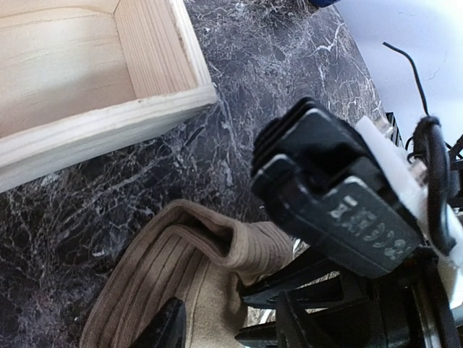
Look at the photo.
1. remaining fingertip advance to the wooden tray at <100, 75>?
Close to 5.7 cm.
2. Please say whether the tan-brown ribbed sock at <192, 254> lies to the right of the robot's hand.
no
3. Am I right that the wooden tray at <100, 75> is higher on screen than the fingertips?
Yes.
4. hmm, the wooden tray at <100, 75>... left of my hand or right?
left
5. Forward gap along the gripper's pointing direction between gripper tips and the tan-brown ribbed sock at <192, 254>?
Roughly 3.2 cm.
